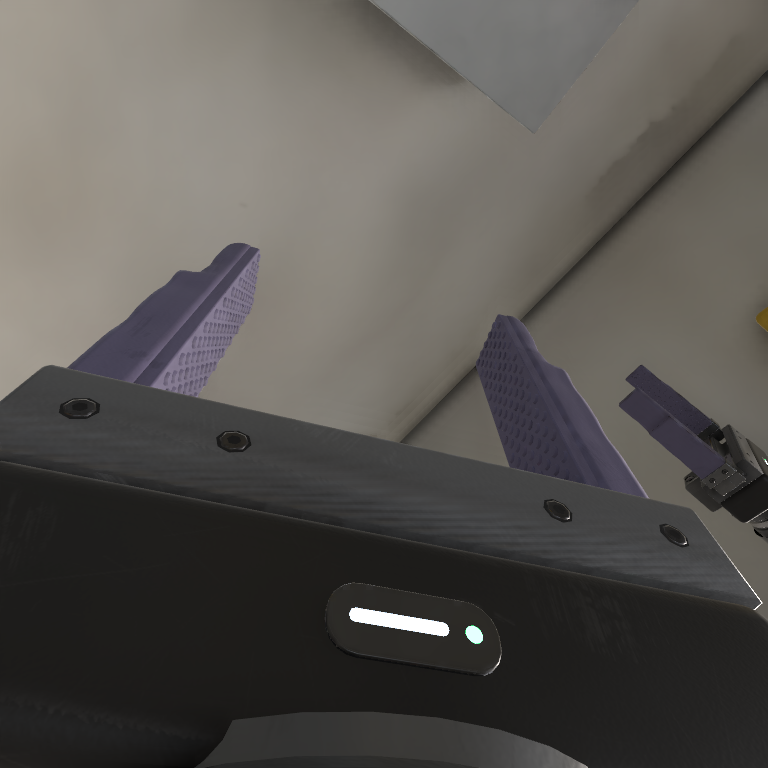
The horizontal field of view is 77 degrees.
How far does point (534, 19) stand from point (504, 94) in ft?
0.158

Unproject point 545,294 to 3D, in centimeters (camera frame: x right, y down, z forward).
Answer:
(27.5, -15.2, 81.6)

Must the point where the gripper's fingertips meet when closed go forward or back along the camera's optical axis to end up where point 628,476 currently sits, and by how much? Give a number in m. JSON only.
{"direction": "back", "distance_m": 0.074}

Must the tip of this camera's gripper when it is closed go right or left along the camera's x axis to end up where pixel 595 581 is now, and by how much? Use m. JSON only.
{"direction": "right", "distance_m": 0.032}

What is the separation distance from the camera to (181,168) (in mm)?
431

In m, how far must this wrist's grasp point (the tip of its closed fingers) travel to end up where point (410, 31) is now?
0.234

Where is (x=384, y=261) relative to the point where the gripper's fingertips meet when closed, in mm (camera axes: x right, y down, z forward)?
(4, -129, 431)

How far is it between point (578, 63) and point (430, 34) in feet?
0.440

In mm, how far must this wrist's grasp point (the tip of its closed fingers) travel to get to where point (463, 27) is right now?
253

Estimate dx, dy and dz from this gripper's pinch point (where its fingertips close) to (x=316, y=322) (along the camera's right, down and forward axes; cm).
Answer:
(-8.8, -5.6, 47.0)

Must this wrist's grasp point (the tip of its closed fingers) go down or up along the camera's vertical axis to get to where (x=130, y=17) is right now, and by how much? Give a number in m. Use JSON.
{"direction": "up", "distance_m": 0.231}

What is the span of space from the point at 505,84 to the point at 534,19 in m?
0.041

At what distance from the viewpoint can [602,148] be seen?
607mm

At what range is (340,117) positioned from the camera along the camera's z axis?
45.1 centimetres

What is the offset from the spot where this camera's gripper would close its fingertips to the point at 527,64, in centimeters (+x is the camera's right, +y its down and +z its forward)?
(10.9, -20.8, 17.1)

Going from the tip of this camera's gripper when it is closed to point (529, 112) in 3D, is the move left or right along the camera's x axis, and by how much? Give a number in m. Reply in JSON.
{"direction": "right", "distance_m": 0.121}

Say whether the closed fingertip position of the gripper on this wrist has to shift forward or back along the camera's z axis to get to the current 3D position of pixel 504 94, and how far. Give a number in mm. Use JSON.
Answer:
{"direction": "forward", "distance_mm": 182}

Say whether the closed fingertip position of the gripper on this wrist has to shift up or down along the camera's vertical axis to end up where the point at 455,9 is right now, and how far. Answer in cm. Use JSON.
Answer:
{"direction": "up", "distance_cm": 21.1}

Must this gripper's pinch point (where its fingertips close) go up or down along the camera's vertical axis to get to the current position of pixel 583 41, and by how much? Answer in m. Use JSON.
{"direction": "up", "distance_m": 0.227}

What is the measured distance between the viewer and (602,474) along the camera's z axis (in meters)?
0.107
